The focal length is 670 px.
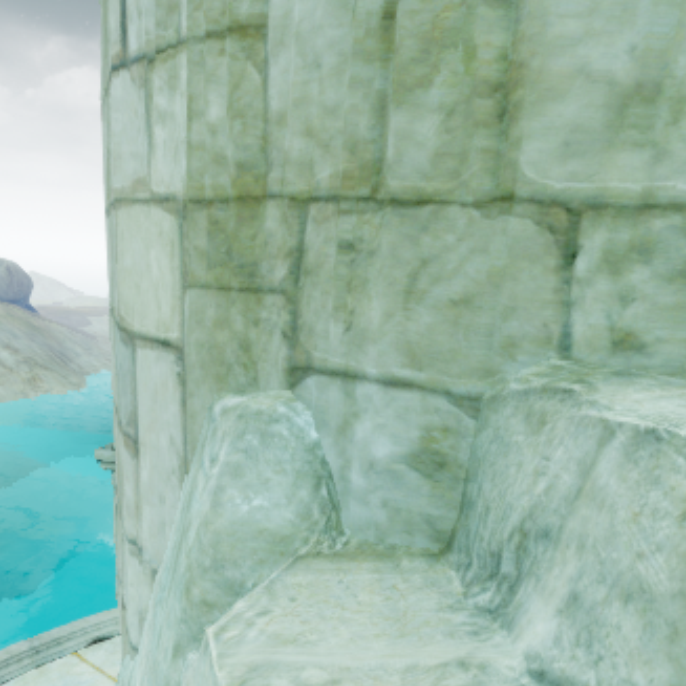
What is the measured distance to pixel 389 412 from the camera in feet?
4.55

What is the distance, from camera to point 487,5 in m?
1.23

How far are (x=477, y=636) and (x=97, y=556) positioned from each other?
2584 centimetres

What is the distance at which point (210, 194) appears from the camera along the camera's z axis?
1.75m

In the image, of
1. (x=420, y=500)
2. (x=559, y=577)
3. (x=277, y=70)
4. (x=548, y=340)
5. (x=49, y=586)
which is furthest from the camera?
(x=49, y=586)

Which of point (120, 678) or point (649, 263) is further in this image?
point (120, 678)

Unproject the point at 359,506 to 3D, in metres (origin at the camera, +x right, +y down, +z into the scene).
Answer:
(0.04, 0.36, 1.45)

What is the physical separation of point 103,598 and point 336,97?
22.5 meters

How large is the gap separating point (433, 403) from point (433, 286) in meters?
0.23

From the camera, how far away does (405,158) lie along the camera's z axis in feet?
4.37

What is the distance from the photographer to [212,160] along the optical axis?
173cm

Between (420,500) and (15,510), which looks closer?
(420,500)

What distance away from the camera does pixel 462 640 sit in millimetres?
1035

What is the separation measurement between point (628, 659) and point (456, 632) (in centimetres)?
34

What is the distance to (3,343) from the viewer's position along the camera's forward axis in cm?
5336

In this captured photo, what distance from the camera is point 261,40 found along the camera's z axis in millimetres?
1613

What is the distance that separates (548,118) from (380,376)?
22.7 inches

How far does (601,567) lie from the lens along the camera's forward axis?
87 centimetres

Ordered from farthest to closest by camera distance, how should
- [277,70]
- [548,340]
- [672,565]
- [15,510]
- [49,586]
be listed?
1. [15,510]
2. [49,586]
3. [277,70]
4. [548,340]
5. [672,565]

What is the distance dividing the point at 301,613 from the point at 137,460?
1.29 metres

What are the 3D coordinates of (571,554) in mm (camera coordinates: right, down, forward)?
(347, 321, 942)

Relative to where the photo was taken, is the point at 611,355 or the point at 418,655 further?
the point at 611,355

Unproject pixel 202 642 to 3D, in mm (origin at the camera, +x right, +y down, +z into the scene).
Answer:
(-247, 546, 1200)
